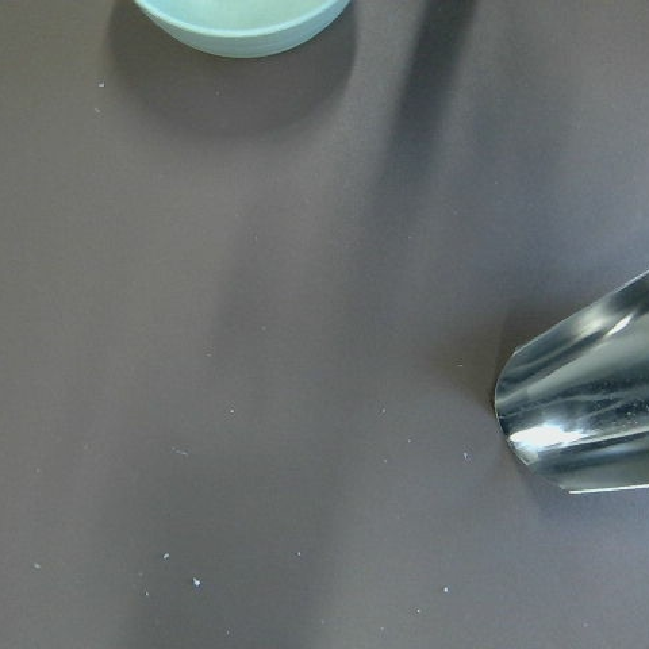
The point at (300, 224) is 0 mm above the table.
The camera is 313 mm above the table.
